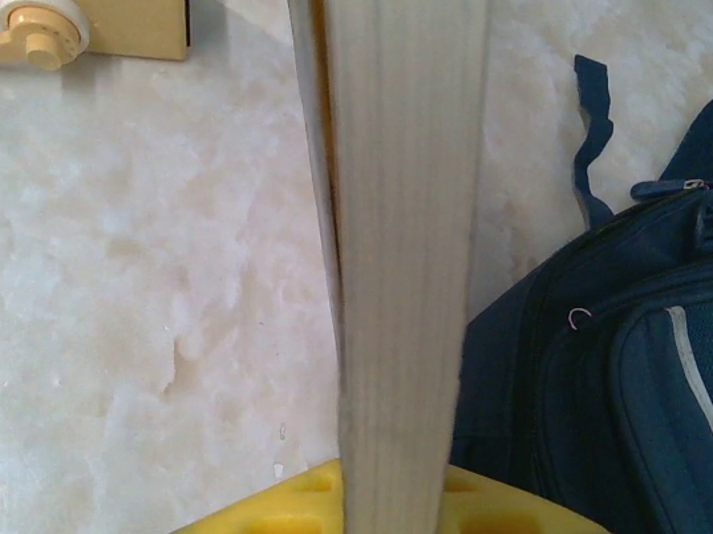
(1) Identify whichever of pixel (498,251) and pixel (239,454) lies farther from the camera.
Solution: Looking at pixel (498,251) and pixel (239,454), the one further back is pixel (498,251).
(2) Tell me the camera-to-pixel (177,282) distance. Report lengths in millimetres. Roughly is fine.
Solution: From the lens, pixel (177,282) is about 241mm away.
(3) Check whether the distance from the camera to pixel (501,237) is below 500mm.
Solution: yes
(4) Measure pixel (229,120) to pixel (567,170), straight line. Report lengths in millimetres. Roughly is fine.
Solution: A string stretched from pixel (229,120) to pixel (567,170) would measure 208mm.
